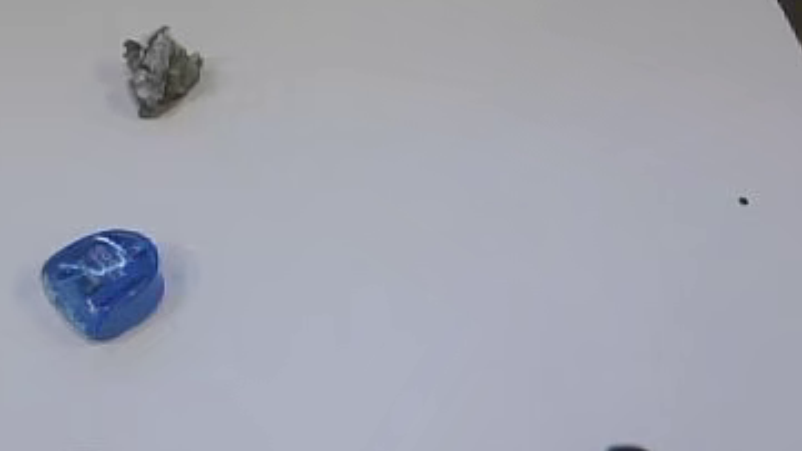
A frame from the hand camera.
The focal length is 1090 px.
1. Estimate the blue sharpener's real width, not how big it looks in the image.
approx. 3.9 centimeters
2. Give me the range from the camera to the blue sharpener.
approx. 38.7 centimeters
